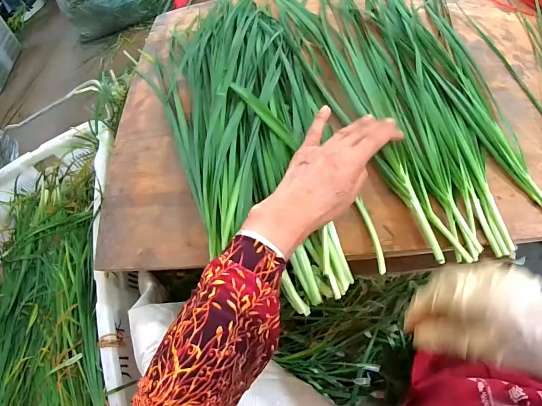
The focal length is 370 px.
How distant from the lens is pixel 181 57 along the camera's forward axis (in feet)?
1.652

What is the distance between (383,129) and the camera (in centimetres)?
34.3

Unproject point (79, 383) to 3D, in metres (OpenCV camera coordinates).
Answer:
(-0.356, 0.303, 0.521)

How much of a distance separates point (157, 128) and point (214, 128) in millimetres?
118

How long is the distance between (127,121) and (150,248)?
19.8cm

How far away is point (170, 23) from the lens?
562mm

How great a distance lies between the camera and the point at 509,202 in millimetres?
326

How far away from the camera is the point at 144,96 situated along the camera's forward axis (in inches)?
19.45

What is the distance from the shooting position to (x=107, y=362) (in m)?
0.462

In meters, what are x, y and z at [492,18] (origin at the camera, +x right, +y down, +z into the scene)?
(0.324, -0.295, 0.432)

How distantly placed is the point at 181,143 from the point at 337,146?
20.4 centimetres

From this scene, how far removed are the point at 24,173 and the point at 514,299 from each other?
37.46 inches

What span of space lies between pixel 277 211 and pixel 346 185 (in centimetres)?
6.4

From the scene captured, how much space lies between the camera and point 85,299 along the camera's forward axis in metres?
0.567

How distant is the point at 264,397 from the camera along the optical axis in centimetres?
35.1

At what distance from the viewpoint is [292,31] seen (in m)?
0.479

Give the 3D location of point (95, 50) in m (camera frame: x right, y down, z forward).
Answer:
(-0.827, -0.682, 1.414)

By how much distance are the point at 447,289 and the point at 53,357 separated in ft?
2.310
